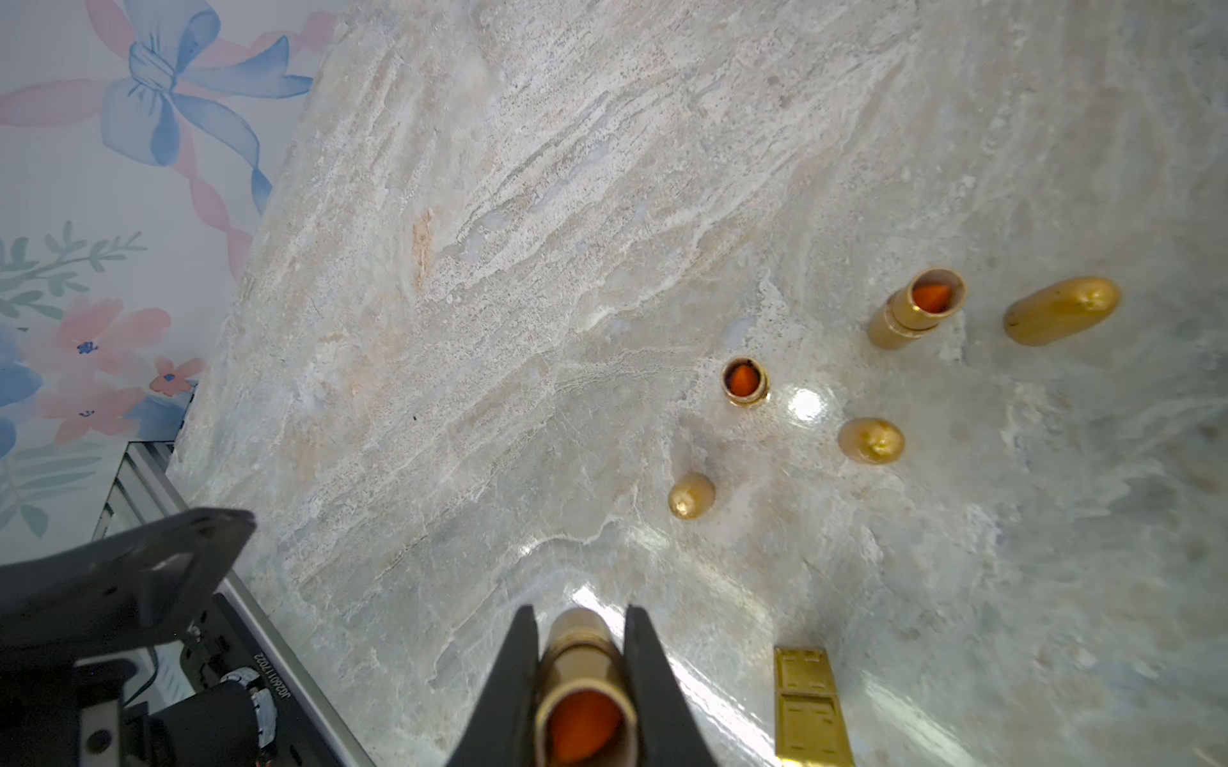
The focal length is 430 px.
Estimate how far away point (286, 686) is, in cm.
31.6
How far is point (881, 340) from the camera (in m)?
0.189
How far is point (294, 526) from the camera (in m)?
0.342
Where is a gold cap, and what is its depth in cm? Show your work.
Pixel: (1072, 305)
Edge pixels: (1052, 285), (1071, 334)
Size in pixels = √((1071 - 1052)² + (334 - 285)²) = 53 px
Physical size ≈ 1.9 cm
Depth = focal length × physical size / size in pixels = 430 × 1.9 / 53 = 15.4 cm
